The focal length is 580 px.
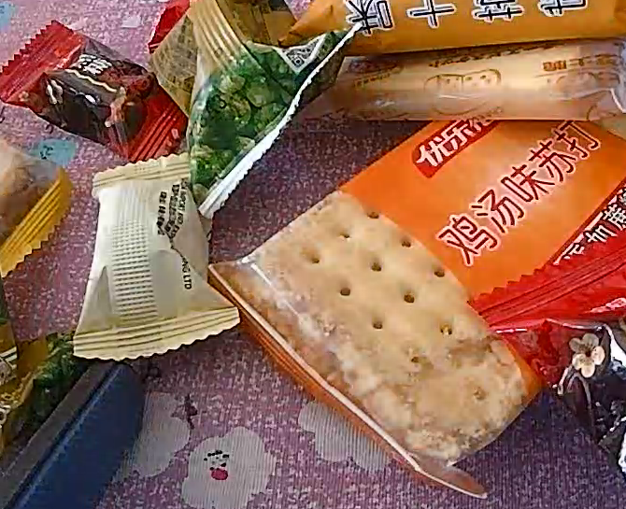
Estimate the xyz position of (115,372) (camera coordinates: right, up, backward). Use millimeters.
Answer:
(-39, -24, -108)

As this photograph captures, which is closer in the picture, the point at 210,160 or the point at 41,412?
the point at 41,412

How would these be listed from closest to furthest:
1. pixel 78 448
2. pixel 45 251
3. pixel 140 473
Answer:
1. pixel 78 448
2. pixel 140 473
3. pixel 45 251

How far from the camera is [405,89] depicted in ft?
0.421

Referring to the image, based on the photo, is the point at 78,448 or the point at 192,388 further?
the point at 192,388

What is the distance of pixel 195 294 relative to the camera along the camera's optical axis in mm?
116

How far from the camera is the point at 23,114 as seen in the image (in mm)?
171

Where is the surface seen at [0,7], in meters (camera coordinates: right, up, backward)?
(-0.143, 0.104, -0.212)

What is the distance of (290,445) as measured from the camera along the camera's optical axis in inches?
4.41

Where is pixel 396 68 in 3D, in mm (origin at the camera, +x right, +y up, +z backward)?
(20, 45, -134)

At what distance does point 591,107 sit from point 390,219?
4.9 centimetres

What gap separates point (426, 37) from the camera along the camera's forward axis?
123 millimetres

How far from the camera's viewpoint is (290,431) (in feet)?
0.373

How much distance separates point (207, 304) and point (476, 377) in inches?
2.16

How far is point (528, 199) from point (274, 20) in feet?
0.247

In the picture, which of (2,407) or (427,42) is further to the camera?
(427,42)

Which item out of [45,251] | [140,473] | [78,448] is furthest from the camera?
[45,251]

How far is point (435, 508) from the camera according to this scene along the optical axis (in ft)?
0.336

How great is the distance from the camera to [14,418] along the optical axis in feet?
0.328

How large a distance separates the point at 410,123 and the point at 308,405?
3.10 inches

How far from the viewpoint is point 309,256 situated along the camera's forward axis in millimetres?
113

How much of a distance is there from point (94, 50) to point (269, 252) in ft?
0.313
